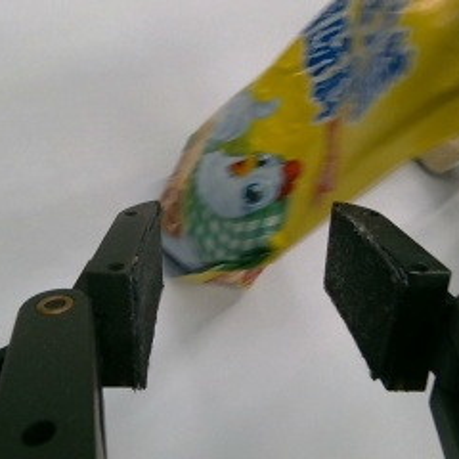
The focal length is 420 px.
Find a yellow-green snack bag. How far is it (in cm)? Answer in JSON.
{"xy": [394, 71], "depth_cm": 14.6}
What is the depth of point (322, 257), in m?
0.27
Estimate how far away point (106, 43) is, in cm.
26.8
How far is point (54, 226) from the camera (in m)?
0.20
